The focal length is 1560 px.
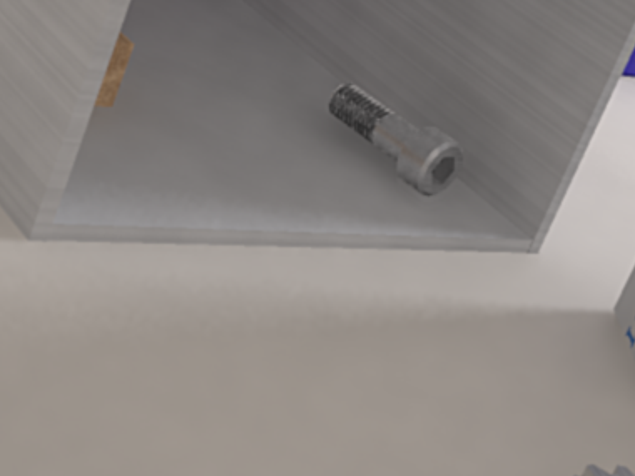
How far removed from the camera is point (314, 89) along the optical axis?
0.68 metres

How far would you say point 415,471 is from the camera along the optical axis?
43.6 cm

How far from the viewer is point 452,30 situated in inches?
25.74

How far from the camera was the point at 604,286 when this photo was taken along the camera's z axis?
24.27 inches

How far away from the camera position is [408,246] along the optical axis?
0.57 m

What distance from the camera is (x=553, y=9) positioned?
610 mm

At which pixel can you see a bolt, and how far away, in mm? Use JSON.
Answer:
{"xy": [400, 141], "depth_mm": 616}

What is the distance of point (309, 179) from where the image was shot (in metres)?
0.59

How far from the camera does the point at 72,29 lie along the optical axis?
0.46 metres
